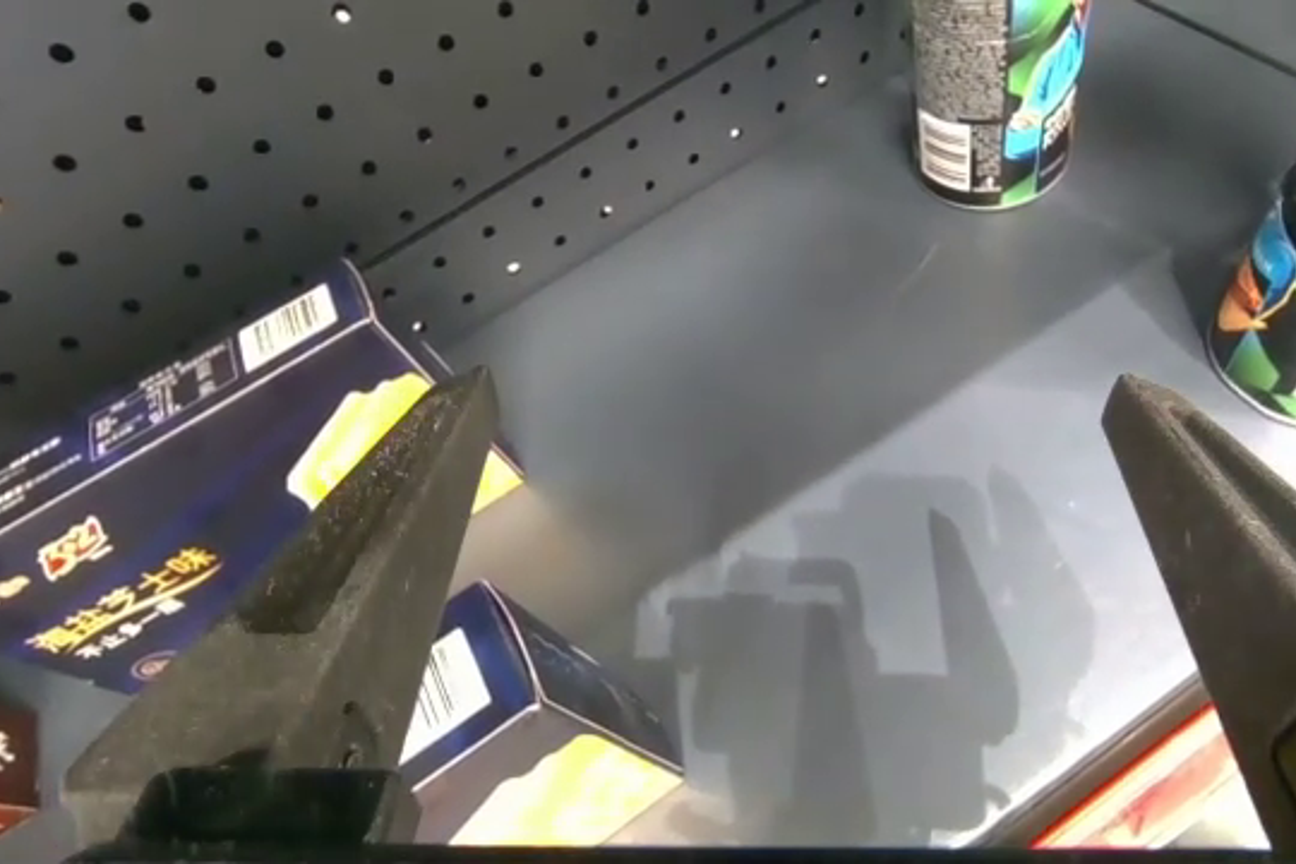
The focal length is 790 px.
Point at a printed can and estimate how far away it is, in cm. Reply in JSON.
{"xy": [997, 46], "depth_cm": 27.2}
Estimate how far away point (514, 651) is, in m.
0.166
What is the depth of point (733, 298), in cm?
33.9
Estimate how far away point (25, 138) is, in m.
0.238
